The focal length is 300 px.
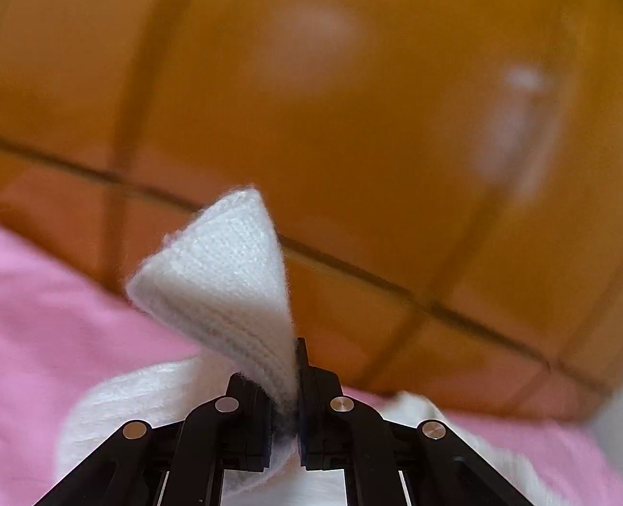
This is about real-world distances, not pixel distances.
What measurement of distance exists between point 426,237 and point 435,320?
0.132 m

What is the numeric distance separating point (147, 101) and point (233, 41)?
10.8 centimetres

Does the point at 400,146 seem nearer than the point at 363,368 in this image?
Yes

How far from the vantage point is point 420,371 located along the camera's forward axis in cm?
42.9

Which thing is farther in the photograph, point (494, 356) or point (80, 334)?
point (494, 356)

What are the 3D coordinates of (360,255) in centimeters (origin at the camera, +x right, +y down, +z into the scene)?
(5.5, 0.2, 33.7)

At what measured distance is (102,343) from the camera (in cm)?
26.5

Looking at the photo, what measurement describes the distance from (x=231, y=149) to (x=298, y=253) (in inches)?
5.42

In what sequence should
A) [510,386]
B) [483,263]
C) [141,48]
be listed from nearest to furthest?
[141,48], [483,263], [510,386]

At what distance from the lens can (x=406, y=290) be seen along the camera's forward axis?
1.178 feet

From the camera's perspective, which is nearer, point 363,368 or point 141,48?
point 141,48

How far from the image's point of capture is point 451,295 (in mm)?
358

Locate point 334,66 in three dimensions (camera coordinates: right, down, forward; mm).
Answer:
(25, -172, 234)

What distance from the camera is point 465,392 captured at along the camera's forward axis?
18.08 inches

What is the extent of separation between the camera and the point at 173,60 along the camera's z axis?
22.6 centimetres

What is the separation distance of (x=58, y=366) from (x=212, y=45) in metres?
0.356

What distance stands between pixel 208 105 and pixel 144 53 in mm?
100

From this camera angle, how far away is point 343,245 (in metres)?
0.331

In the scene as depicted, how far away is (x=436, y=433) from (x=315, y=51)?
0.285 meters

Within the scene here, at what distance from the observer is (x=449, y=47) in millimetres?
214

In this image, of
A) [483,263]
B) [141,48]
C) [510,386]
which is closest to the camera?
[141,48]

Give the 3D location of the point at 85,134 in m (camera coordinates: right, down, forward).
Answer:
(-0.260, -0.148, 0.255)

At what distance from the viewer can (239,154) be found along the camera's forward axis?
0.913 feet
